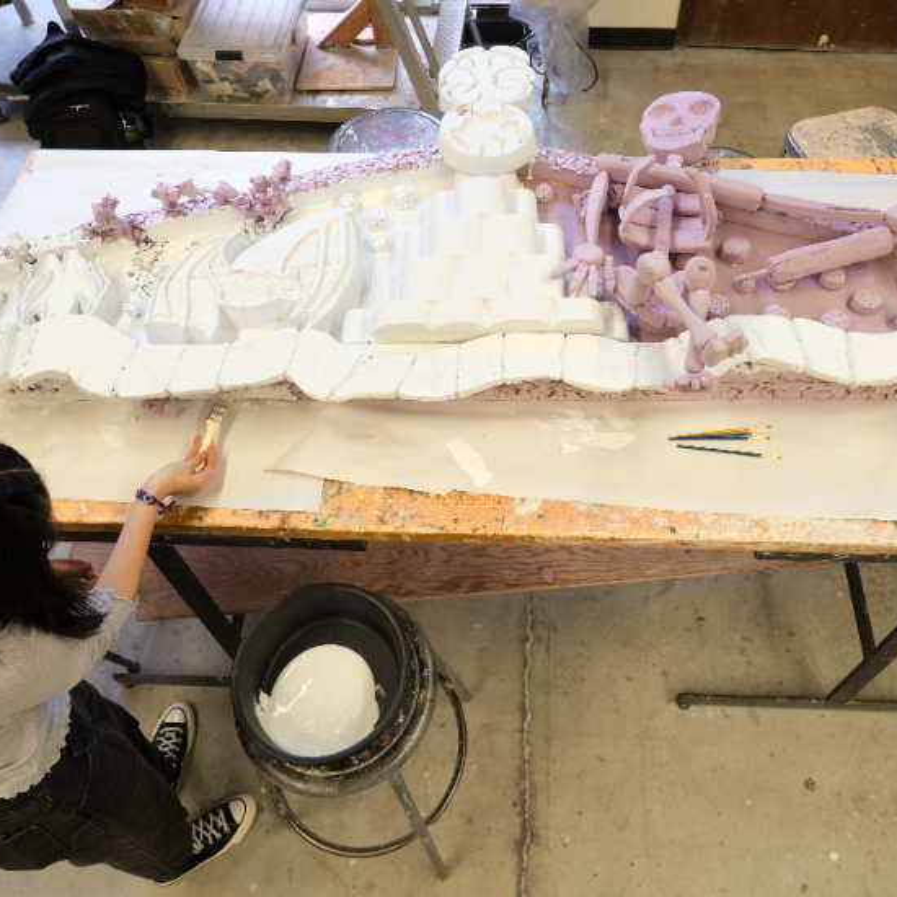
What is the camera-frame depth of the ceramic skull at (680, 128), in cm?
210.0
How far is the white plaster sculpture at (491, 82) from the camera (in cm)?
227.1
